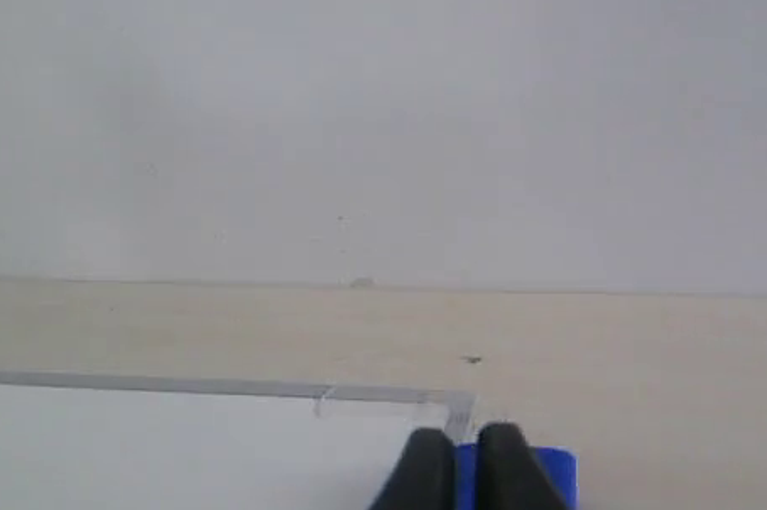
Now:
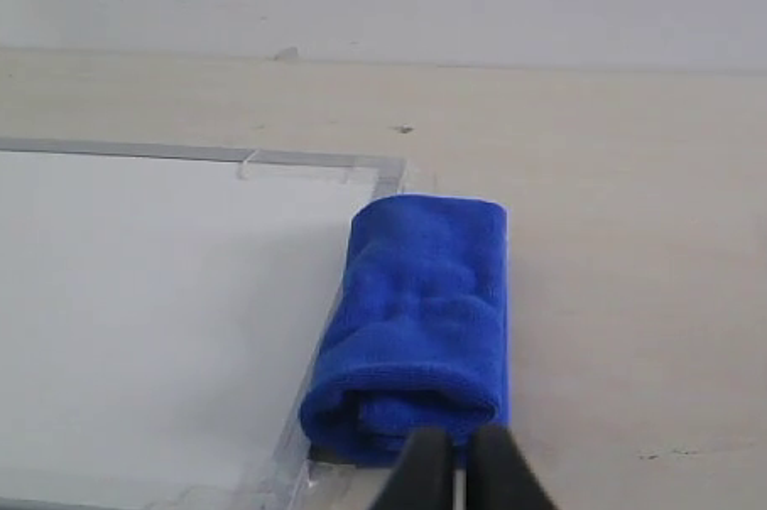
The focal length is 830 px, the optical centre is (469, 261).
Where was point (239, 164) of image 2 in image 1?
[316, 401]
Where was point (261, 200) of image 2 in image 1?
[336, 438]
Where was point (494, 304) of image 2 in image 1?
out of view
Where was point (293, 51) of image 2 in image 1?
[368, 280]
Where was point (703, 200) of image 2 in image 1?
out of view
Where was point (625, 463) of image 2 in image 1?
out of view
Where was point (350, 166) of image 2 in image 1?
[422, 401]
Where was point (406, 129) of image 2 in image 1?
[476, 359]
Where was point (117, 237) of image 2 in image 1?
[201, 480]
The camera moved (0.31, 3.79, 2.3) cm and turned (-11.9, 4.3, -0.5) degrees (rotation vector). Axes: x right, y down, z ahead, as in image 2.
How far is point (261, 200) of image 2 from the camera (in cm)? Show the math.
In image 1: (336, 438)
Lens distortion: small
Corrected for the turn = (336, 438) rotated by (11.9, -4.3, 0.5) degrees = (274, 263)
Shift in y = 263 − 200 = 63 px
Pixels from centre = 263 − 261 = 2 px
Depth = (focal length × move down − pixels from centre × move ahead) / shift = (830 × 3.79 − 2 × 2.3) / 63 = (3145.7 − 4.6) / 63 = 3141.1 / 63 = 49.9 cm
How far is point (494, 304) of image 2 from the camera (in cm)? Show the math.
In image 1: out of view, so can't triangulate
Depth by eye ≈ 38.3 cm
